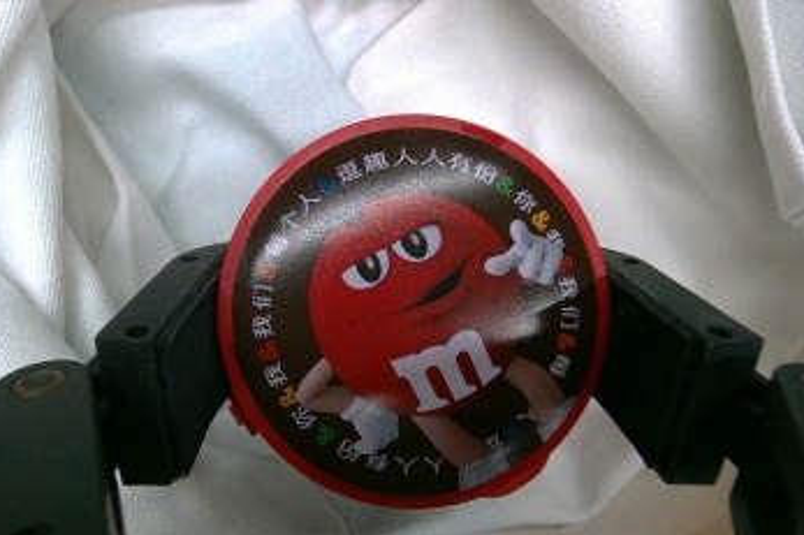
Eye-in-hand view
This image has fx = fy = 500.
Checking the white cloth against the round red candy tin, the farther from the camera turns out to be the white cloth.
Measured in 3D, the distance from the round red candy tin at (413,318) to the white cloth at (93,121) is 12.5cm.
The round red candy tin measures 6.5cm across.
